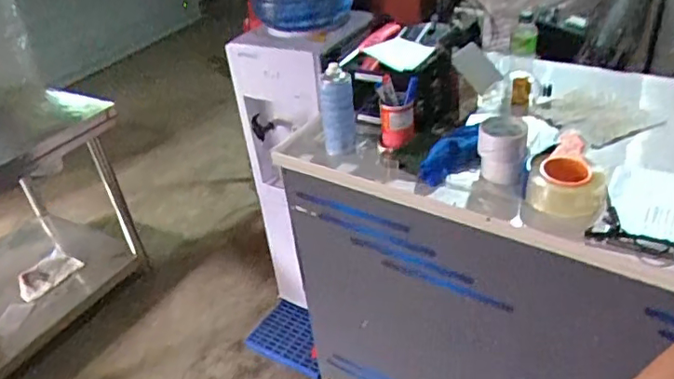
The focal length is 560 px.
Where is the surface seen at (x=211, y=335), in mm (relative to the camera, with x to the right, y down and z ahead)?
(-458, 535, 2022)

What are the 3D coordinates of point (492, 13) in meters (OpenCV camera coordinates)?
(0.576, -0.654, 2.081)

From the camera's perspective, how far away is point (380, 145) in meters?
1.135

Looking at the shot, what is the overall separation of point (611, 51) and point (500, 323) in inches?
30.20

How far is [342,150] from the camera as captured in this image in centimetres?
117.6

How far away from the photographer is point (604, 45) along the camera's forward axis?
54.53 inches

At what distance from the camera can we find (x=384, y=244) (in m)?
1.146

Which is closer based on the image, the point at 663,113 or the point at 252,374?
the point at 663,113

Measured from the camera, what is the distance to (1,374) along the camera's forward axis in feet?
6.331

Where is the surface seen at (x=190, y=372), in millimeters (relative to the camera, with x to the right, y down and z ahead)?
(-497, 622, 1870)

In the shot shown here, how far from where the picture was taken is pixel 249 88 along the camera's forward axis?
4.913 feet

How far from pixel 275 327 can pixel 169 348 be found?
1.409ft

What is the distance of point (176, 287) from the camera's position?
224.9 cm

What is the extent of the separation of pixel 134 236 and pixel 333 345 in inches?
39.45

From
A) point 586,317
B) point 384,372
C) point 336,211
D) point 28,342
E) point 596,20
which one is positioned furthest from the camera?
point 28,342

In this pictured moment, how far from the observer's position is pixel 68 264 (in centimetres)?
220.0

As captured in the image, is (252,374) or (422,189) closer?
(422,189)

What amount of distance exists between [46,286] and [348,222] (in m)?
1.395

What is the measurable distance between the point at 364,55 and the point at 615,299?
2.434 ft

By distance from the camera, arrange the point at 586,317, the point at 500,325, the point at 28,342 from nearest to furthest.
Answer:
the point at 586,317, the point at 500,325, the point at 28,342

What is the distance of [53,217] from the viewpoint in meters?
2.437

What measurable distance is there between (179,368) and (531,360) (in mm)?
1389

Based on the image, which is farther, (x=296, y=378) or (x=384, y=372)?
(x=296, y=378)
